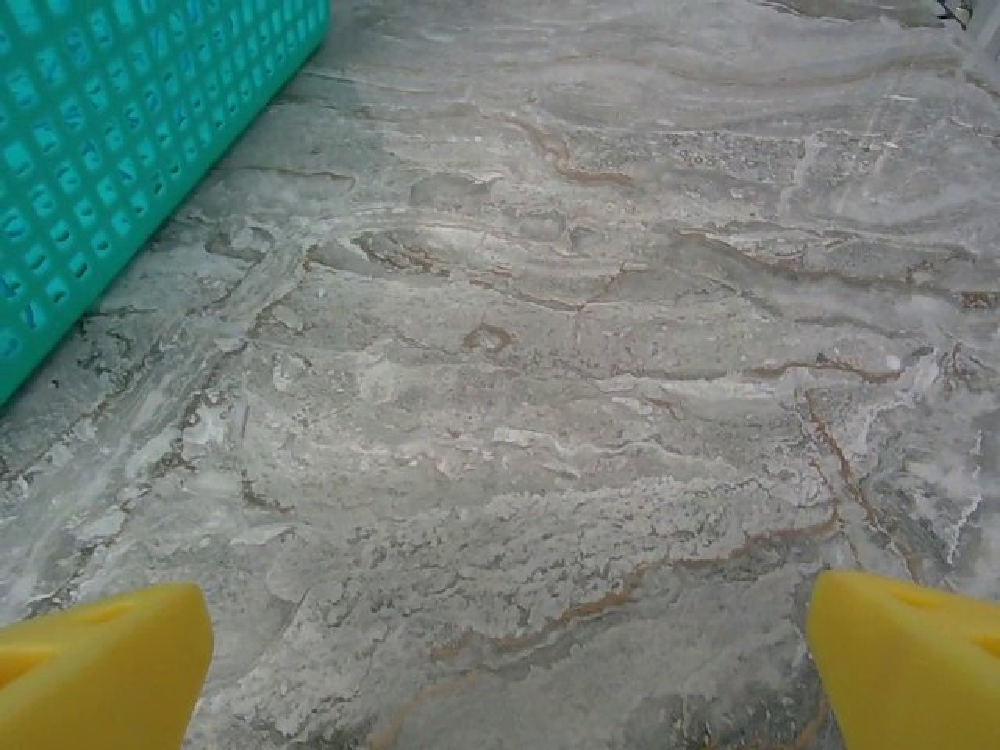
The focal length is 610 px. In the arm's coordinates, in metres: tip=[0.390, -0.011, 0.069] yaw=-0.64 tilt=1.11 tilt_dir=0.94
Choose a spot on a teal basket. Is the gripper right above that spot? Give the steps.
Teal basket: at (127, 94)
Where the gripper would land: (514, 683)
Error right in the picture ≈ -0.112 m
Error up in the picture ≈ 0.152 m
Picture right, in the arm's axes = (cos(yaw), sin(yaw)) = (cos(-0.64), sin(-0.64)) = (0.802, -0.597)
Picture up, in the arm's axes = (-sin(yaw), cos(yaw)) = (0.597, 0.802)
Move = error right * picture right + error up * picture up = -0.112 * (0.802, -0.597) + 0.152 * (0.597, 0.802) = (0.001, 0.189) m
New position = tip + move = (0.390, -0.011) + (0.001, 0.189) = (0.391, 0.178) m
Distance to move = sqrt(0.001^2 + 0.189^2) = 0.189 m
Lined up (within 0.02 m)? 0.189 >= 0.02, so no
